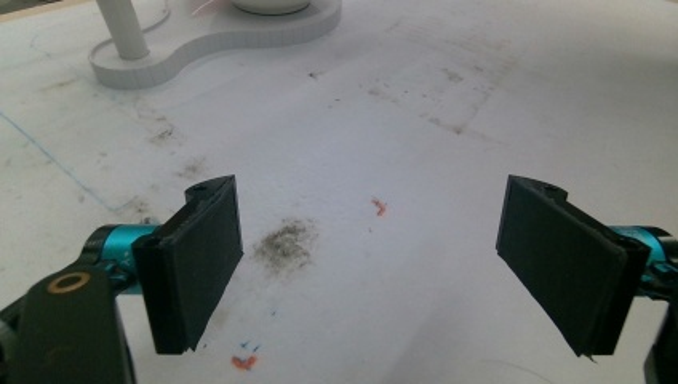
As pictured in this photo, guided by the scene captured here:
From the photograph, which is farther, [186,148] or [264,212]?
[186,148]

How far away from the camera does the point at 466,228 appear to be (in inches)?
7.22

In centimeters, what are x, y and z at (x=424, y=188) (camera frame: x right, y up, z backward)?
(4.9, 0.2, -20.0)

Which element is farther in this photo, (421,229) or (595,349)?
(421,229)

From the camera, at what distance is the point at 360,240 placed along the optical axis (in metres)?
0.173

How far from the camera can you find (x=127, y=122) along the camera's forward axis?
0.220m

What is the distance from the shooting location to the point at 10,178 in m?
0.183

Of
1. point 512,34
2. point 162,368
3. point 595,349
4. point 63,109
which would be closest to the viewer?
point 595,349

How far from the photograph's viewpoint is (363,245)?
0.171m

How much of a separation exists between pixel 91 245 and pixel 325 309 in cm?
9.6

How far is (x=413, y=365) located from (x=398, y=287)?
0.109ft

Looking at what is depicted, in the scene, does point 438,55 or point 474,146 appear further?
point 438,55

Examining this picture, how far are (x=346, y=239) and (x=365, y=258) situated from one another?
0.046 feet

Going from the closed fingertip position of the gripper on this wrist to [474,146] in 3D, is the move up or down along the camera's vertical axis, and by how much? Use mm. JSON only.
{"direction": "up", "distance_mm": 38}

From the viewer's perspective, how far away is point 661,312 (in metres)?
0.159

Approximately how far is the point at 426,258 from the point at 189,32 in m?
0.254

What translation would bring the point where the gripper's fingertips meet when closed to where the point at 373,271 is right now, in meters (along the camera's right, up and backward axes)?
(0.006, -0.029, -0.049)

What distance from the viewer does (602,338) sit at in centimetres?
6.9

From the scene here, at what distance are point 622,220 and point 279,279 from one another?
19.4 cm

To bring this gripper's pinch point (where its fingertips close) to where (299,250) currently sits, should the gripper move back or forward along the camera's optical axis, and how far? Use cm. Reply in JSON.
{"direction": "forward", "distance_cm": 5.3}

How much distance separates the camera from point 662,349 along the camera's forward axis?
2.38 inches

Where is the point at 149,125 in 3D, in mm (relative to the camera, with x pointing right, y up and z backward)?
(-121, 42, -220)

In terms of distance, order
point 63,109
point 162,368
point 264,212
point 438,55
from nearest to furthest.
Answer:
1. point 162,368
2. point 264,212
3. point 63,109
4. point 438,55

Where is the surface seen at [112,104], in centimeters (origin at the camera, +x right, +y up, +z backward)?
(-15.2, 5.9, -23.1)

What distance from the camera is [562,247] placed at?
3.10 inches

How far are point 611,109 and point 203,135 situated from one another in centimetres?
30.8

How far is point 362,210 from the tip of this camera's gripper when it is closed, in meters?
0.073
